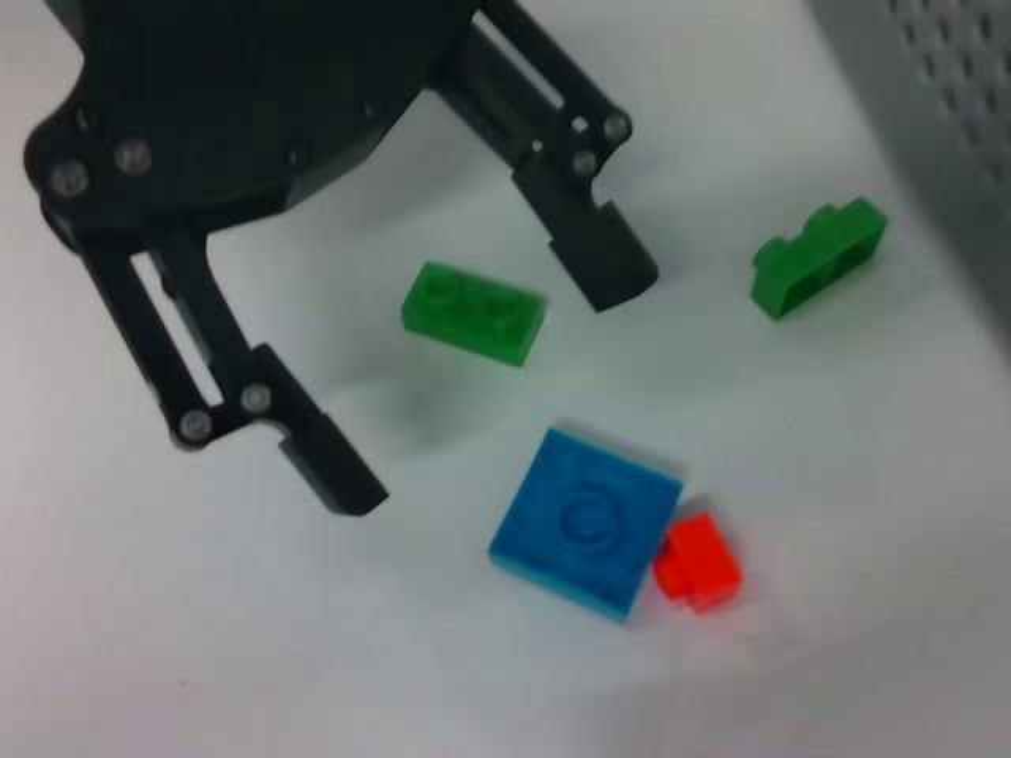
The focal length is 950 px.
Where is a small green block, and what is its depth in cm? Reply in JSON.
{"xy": [476, 315], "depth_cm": 22.6}
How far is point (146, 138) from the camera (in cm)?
14.3
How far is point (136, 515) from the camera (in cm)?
21.8
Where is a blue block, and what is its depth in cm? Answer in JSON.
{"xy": [580, 532], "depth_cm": 19.9}
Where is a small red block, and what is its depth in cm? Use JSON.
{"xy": [697, 569], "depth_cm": 19.2}
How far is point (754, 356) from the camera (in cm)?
22.7
